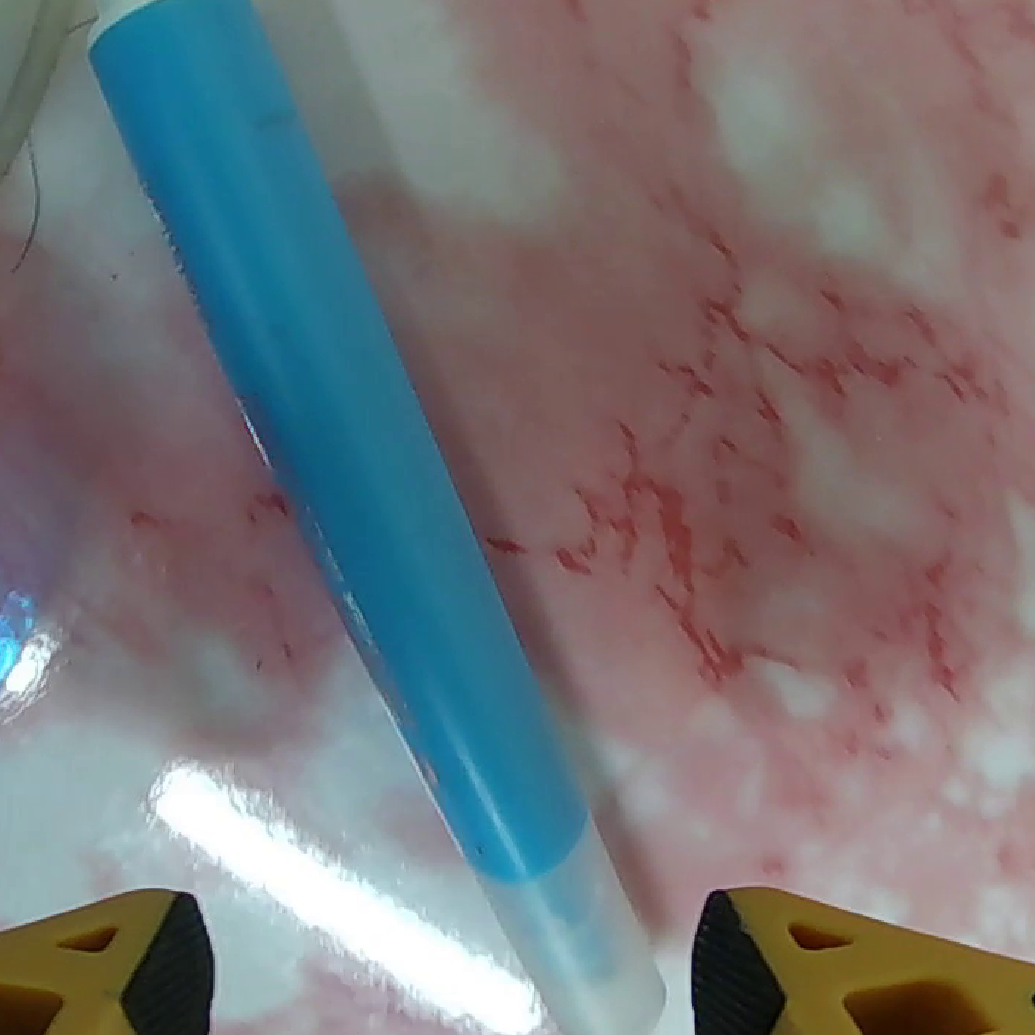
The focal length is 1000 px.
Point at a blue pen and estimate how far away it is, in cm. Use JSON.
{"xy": [327, 424], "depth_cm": 8.8}
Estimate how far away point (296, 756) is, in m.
0.109
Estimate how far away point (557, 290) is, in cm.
9.7
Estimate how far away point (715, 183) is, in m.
0.094
